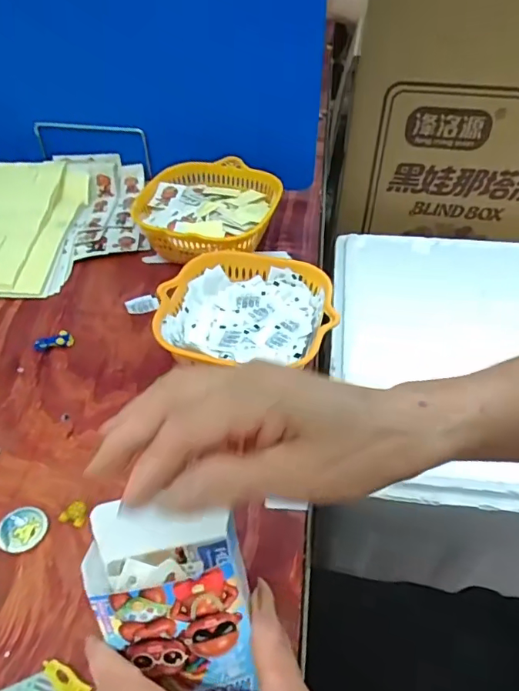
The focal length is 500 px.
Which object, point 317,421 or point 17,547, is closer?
point 317,421

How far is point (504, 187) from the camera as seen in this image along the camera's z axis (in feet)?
2.29

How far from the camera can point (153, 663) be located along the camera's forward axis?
0.23 meters

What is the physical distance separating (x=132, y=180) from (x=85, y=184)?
61mm

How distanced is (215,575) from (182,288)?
0.28 meters

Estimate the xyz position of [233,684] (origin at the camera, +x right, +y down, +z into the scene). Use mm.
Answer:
(-12, 161, 235)

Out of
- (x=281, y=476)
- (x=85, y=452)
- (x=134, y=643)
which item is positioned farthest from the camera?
(x=85, y=452)

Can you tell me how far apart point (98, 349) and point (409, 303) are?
0.48 metres

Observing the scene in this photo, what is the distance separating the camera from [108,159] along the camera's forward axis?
632mm

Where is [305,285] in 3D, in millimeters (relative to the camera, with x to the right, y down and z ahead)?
(42, -55, 453)

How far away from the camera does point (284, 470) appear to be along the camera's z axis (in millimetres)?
203

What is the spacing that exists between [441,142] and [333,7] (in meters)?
0.50

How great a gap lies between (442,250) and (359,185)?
154 mm

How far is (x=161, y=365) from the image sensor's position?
1.443 ft

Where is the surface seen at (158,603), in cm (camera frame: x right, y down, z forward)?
(-4.5, 11.4, 21.8)

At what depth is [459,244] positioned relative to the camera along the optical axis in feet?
2.33

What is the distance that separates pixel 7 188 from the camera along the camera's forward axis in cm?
58.9

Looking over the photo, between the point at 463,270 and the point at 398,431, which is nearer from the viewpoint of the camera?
the point at 398,431

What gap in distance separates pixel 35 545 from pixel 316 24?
2.001 ft

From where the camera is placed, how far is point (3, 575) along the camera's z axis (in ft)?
1.05

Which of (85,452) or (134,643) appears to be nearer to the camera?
(134,643)

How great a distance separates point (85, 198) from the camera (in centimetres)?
61.4

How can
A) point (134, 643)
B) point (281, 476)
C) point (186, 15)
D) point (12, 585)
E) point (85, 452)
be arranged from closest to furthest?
point (281, 476) → point (134, 643) → point (12, 585) → point (85, 452) → point (186, 15)
